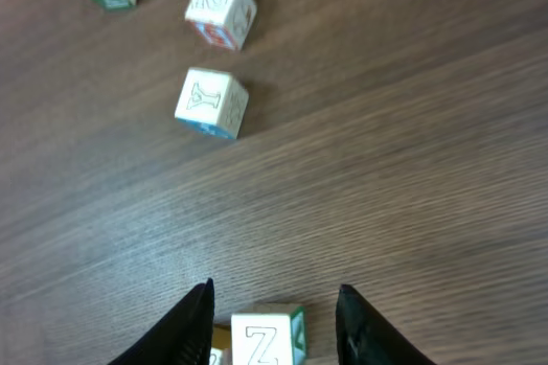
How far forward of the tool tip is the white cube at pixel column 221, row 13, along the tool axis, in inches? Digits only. 6.0
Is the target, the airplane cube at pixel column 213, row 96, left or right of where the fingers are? left
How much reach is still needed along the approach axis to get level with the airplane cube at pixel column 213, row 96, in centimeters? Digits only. 12.1
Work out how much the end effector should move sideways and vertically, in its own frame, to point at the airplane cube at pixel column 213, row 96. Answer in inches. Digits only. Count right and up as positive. (-1.4, 1.3)
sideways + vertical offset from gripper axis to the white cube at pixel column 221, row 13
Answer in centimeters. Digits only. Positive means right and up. (-3.3, 7.6)
